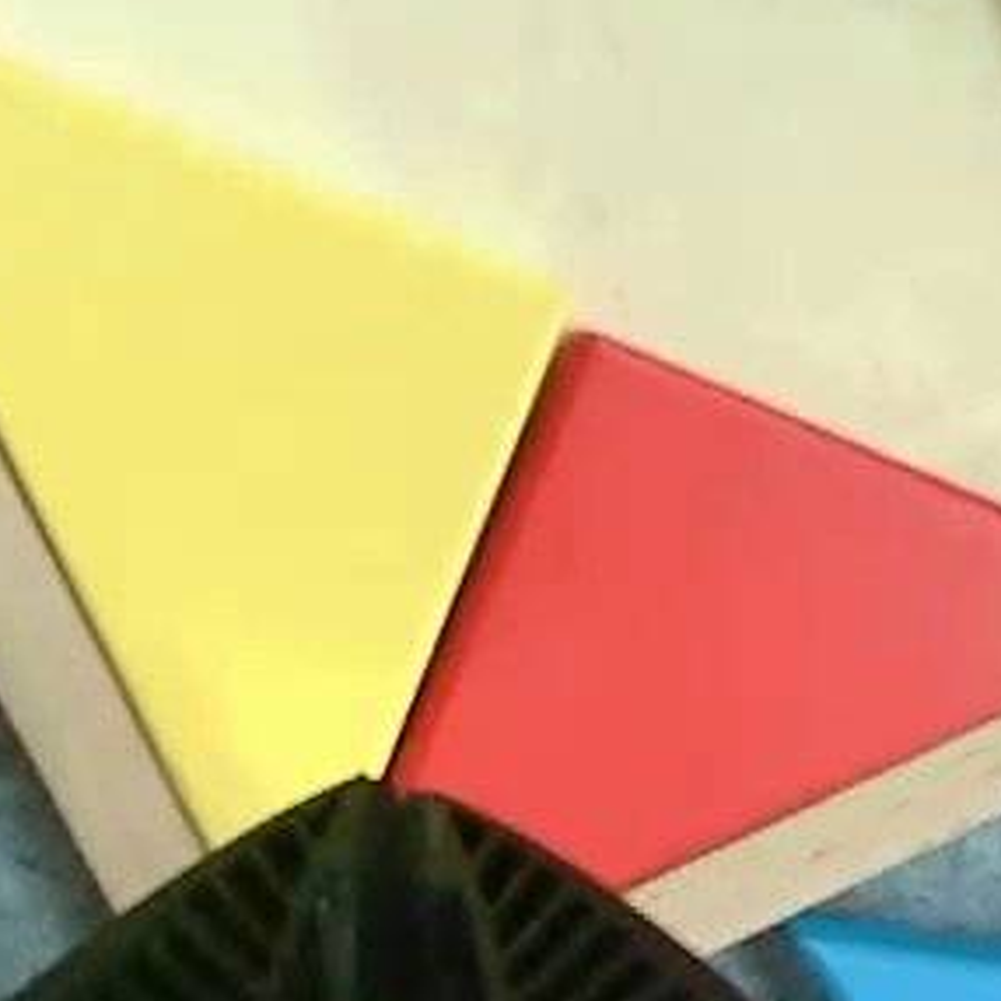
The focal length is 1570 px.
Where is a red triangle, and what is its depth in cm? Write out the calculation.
Position in the image: (729, 614)
Endpoints: (738, 834), (893, 463)
Apparent size = √((893 - 738)² + (834 - 463)²) = 402 px
Real size ≈ 3.7 cm
Distance from the camera = focal length × real size / apparent size = 1570 × 3.7 / 402 = 14.5 cm
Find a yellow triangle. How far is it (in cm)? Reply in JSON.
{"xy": [257, 390], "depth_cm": 13.2}
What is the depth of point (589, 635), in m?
0.140
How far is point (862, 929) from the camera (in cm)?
15.4
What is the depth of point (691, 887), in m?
0.147
